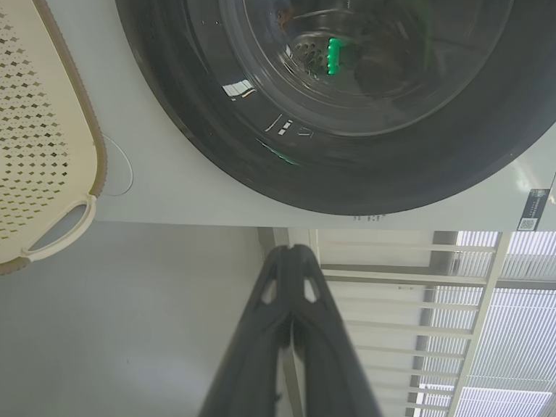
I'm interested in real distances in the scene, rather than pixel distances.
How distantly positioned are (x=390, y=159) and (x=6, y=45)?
438 millimetres

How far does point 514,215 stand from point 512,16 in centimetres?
24.0

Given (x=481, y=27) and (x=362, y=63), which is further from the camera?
(x=362, y=63)

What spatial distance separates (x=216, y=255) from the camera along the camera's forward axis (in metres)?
1.134

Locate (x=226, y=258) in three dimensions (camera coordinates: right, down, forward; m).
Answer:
(-0.170, 0.171, 1.217)

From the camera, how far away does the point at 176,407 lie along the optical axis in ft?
2.932

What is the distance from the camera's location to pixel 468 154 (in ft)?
1.175

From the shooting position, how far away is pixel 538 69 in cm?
30.4

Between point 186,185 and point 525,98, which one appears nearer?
point 525,98

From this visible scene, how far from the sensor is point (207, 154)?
421 millimetres

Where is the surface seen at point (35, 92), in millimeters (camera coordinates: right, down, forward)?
(-281, -135, 414)

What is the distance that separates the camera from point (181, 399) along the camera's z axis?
92.0 centimetres

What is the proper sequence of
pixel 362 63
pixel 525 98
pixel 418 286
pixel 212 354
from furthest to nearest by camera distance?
1. pixel 418 286
2. pixel 212 354
3. pixel 362 63
4. pixel 525 98

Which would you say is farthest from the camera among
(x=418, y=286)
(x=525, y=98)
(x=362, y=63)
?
(x=418, y=286)

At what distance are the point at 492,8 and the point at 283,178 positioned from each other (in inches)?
10.75

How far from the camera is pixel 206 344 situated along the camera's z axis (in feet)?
3.476

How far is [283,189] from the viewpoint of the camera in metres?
0.422

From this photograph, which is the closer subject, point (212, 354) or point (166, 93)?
point (166, 93)

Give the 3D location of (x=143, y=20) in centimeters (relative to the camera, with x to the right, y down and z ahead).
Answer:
(-13.4, -18.7, 34.9)

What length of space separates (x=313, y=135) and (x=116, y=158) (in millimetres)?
289

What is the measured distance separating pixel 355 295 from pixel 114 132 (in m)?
1.536

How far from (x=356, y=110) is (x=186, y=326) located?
766 millimetres

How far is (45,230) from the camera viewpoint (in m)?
0.385
